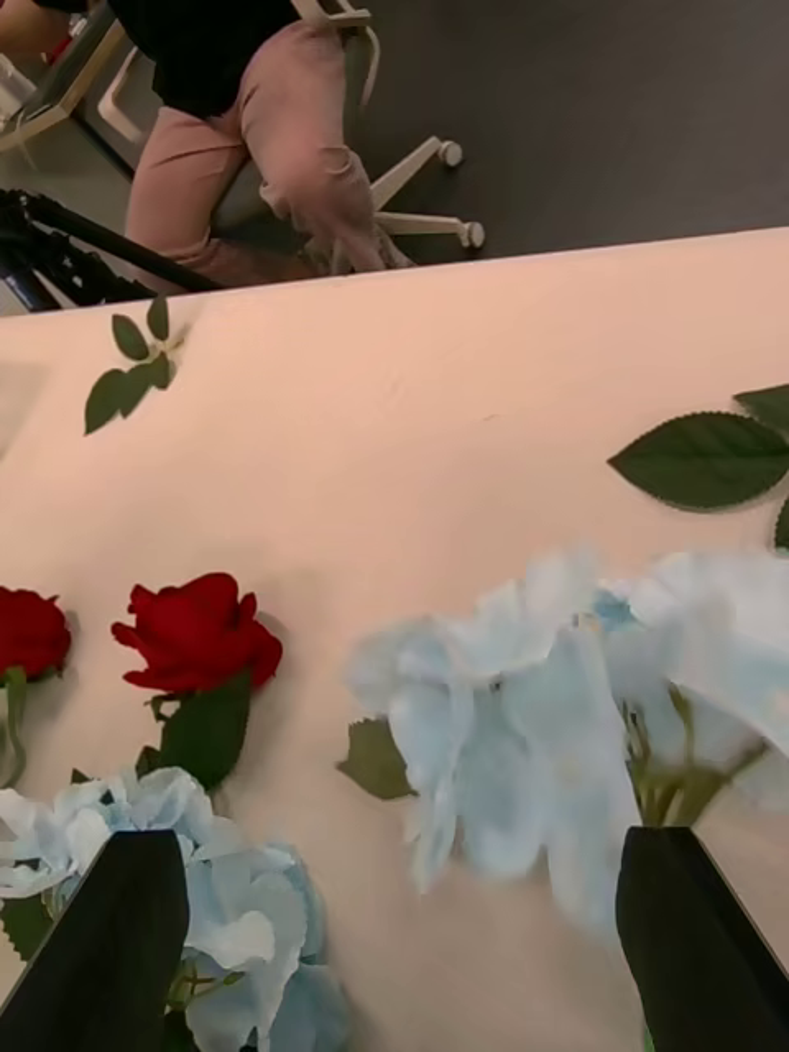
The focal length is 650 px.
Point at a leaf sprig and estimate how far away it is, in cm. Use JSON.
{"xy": [152, 364], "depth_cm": 61.6}
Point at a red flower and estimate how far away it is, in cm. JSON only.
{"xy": [204, 633], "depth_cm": 34.1}
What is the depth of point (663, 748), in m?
0.235
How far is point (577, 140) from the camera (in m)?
1.569
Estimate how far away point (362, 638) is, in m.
0.348
